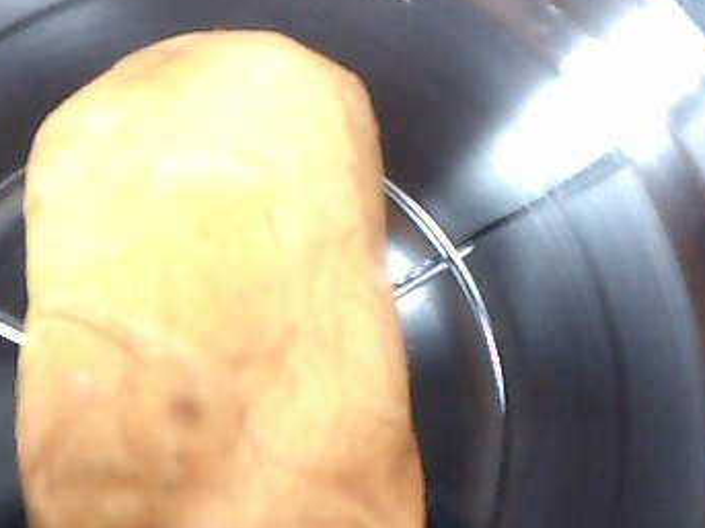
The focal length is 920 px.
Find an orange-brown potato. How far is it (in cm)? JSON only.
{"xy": [212, 376], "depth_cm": 9.5}
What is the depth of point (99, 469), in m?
0.097
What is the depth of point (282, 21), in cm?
13.7
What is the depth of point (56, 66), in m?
0.141
